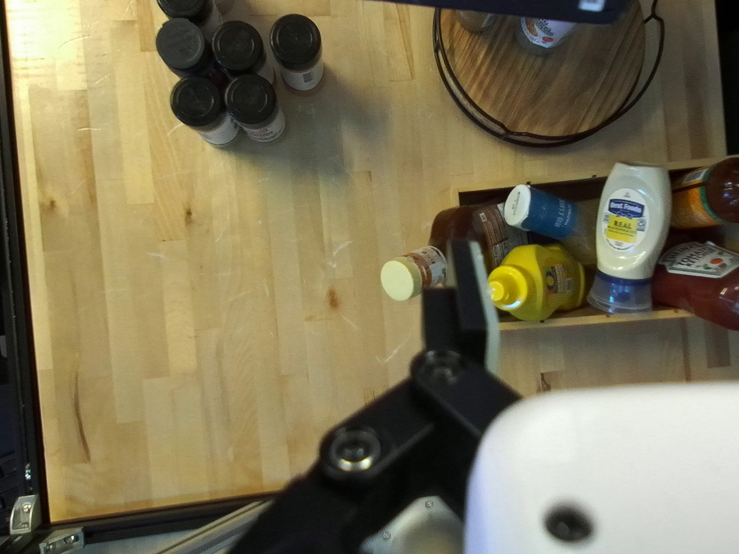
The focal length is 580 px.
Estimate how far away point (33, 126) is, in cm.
58.7
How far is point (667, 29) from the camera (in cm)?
65.8
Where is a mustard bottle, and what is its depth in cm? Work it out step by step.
Pixel: (536, 285)
Edges: (536, 244), (538, 320)
Size in the image = sqrt((538 - 536)**2 + (320 - 244)**2) = 76 px
True size ~ 7.0 cm
Depth = focal length * true size / size in the image = 580 * 7.0 / 76 = 53.4 cm
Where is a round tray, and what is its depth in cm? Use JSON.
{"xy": [540, 100], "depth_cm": 61.6}
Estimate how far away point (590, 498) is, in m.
0.07
